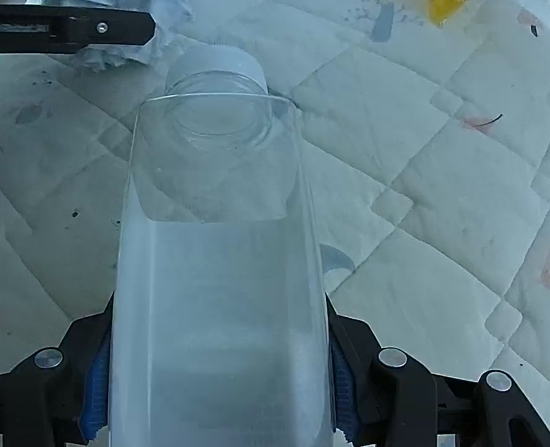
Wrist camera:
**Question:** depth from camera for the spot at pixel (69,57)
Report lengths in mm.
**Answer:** 231

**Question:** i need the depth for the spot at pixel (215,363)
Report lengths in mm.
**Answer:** 84

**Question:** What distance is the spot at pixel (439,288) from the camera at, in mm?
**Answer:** 155

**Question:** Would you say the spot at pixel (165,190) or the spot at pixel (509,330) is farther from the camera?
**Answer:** spot at pixel (509,330)

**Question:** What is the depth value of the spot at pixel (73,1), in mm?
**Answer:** 176

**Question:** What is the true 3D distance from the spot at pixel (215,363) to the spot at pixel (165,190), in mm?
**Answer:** 51

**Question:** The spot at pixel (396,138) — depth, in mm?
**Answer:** 188

